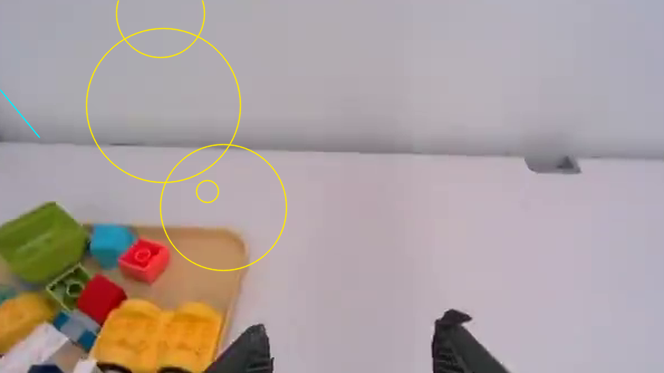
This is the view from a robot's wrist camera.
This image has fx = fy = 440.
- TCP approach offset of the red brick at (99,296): 0.221 metres
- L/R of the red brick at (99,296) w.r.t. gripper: Left
